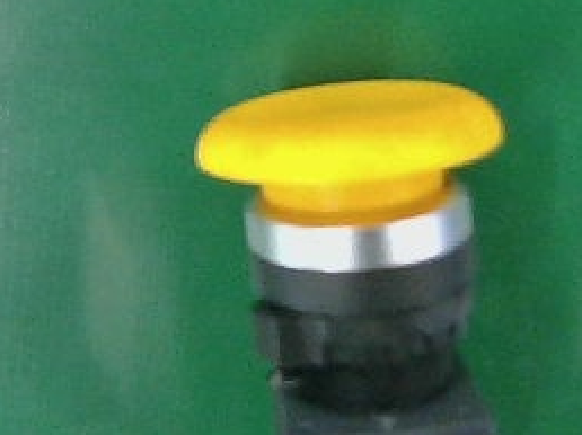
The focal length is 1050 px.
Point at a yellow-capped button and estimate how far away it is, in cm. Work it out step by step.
Location: (355, 149)
Edge pixels: (199, 165), (499, 142)
Size in the image = sqrt((499 - 199)^2 + (165 - 142)^2) = 301 px
Real size: about 4.0 cm
Distance = focal length * real size / size in the image = 1050 * 4.0 / 301 = 14.0 cm
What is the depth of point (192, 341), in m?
0.16
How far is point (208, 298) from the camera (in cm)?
15.8
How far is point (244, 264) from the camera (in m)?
0.16
